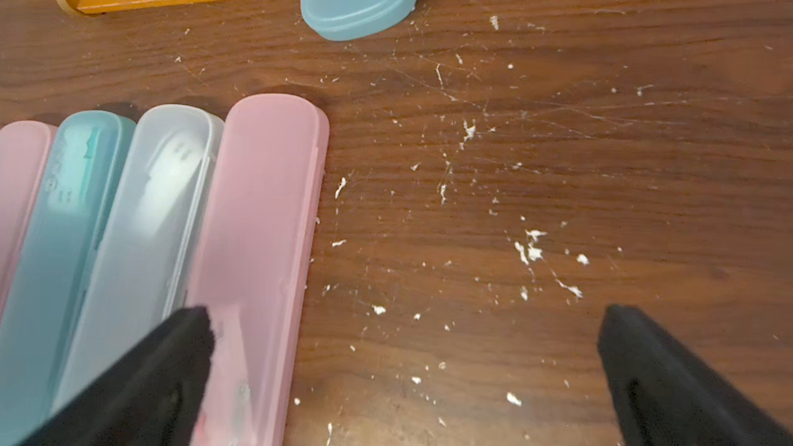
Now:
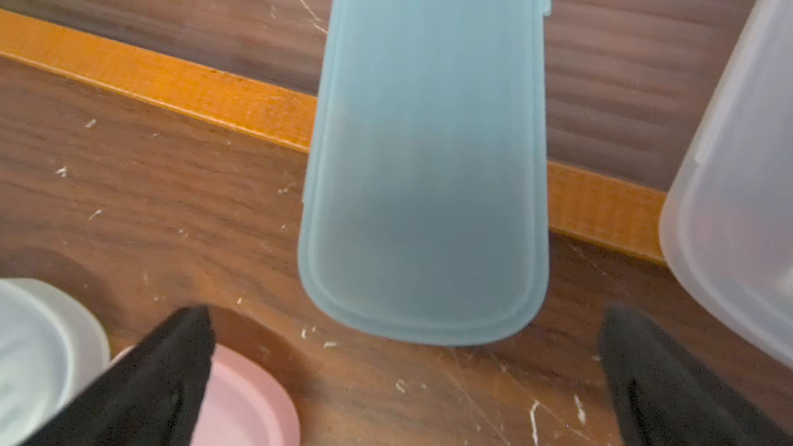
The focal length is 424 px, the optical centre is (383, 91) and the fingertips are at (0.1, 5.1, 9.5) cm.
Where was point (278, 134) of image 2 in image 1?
out of view
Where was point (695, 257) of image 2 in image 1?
out of view
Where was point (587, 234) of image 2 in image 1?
out of view
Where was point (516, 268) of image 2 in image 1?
out of view
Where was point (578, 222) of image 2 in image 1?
out of view
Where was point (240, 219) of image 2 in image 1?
[278, 44]
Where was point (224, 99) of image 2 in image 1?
out of view
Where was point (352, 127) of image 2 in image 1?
out of view
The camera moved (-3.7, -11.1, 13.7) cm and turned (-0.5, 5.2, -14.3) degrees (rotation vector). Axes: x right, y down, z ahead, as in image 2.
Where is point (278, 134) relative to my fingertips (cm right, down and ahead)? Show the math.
In image 1: out of view, so can't triangulate
Depth ≈ 16.6 cm
Right of the camera = (x - centre x) · depth / focal length = (278 - 383) · 16.6 / 424 = -4.1 cm
Down from the camera = (y - centre y) · depth / focal length = (134 - 91) · 16.6 / 424 = 1.7 cm
Offset = (right, down, depth) - fingertips = (-4.1, 1.7, 16.6) - (0.1, 5.1, 9.5) = (-4.2, -3.4, 7.1) cm
Would the fingertips close on that exact spot? no
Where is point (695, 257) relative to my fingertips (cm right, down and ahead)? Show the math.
In image 1: out of view, so can't triangulate
Depth ≈ 11.6 cm
Right of the camera ≈ 8.5 cm
Down from the camera ≈ 4.3 cm
Offset = (right, down, depth) - fingertips = (8.5, 4.3, 11.6) - (0.1, 5.1, 9.5) = (8.4, -0.8, 2.1) cm
Would the fingertips close on that exact spot? no
